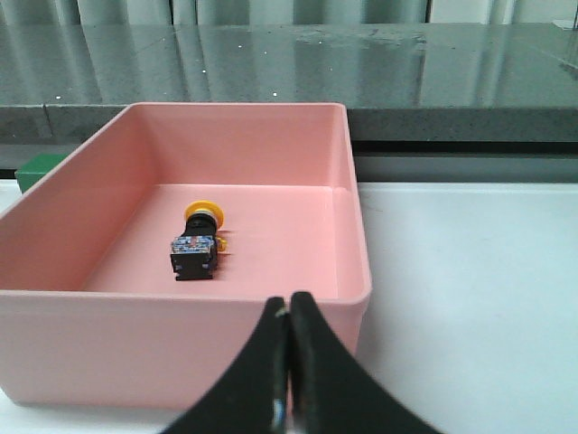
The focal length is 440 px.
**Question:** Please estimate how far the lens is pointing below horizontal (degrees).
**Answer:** 32°

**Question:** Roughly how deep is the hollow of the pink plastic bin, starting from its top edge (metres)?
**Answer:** 0.097 m

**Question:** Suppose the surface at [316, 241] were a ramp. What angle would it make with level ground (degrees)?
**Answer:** 1°

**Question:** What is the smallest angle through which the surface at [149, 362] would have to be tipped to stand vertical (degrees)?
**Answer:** 4°

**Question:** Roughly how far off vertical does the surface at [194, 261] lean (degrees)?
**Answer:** 2°

